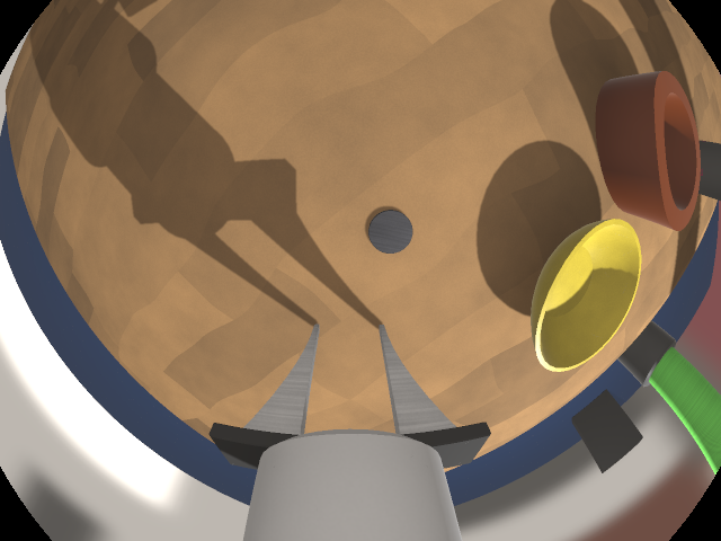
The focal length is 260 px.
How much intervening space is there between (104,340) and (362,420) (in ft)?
0.868

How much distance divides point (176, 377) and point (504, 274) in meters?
0.258

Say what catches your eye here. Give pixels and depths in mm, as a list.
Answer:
- bowl (585, 293): 132 mm
- coin (390, 231): 120 mm

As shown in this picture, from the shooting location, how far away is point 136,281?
0.132 meters

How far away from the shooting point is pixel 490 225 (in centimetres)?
12.0

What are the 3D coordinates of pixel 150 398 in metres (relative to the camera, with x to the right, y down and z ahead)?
(-1.991, 1.212, 1.619)

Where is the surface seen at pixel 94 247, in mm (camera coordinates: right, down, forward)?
(-209, -18, 121)

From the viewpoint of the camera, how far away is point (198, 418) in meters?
0.188

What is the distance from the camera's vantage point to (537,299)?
0.107 metres

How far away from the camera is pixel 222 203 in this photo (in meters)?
0.115

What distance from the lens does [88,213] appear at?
0.111 meters

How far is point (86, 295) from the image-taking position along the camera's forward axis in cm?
13.8

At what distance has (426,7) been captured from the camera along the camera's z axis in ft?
0.249
